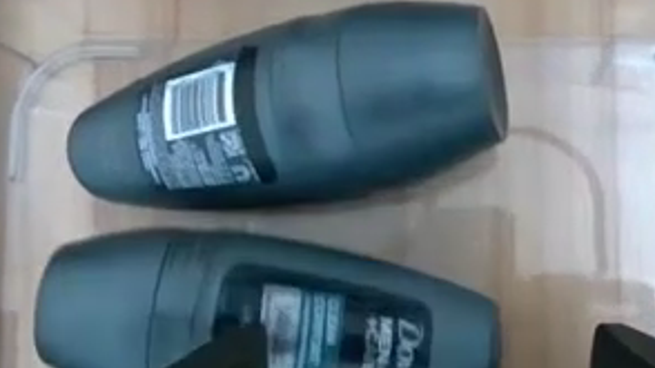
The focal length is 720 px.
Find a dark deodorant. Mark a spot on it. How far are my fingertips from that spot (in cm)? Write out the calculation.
Where the fingertips would meet: pixel (436, 363), depth ~ 11.0 cm
Dark deodorant: pixel (386, 344), depth ~ 16.8 cm
Forward = object depth - fingertip depth = 16.8 - 11.0 = 5.8 cm
Right of the fingertips ~ -0.6 cm
Down from the fingertips ~ 0.6 cm
Distance = sqrt(forward**2 + right**2 + down**2) = sqrt(5.8**2 + (-0.6)**2 + 0.6**2) = 5.9 cm
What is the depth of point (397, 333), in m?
0.17
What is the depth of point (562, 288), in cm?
19.5
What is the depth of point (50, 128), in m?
0.21
